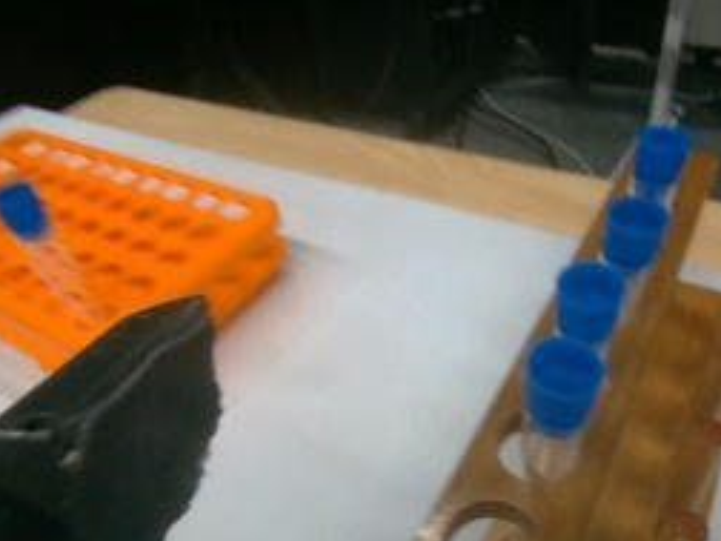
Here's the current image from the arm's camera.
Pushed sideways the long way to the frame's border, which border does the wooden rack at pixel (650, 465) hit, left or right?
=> left
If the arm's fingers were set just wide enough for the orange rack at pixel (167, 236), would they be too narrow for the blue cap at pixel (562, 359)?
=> no
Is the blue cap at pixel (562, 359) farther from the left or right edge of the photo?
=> left
